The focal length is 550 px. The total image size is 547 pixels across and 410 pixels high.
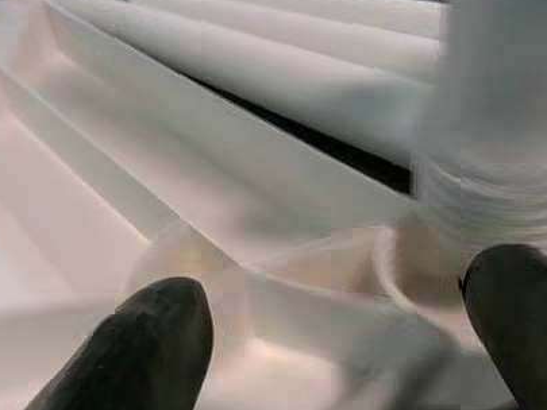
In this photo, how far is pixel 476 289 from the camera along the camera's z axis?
99 mm

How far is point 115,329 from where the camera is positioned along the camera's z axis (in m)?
0.07

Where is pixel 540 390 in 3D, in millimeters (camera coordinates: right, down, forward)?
(37, 26, 74)

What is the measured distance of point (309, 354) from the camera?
136 millimetres

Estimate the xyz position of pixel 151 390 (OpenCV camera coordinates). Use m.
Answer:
(-0.015, 0.024, 0.070)

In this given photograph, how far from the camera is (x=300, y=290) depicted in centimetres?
13.1

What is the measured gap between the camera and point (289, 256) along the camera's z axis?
5.73 inches

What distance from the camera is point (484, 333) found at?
95 millimetres

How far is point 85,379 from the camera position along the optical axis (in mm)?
65

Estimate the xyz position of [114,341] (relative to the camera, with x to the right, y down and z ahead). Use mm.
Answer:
(-21, 18, 72)

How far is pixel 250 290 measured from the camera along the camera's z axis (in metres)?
0.14

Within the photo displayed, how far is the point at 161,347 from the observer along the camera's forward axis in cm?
7.6

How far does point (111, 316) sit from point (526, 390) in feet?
0.20
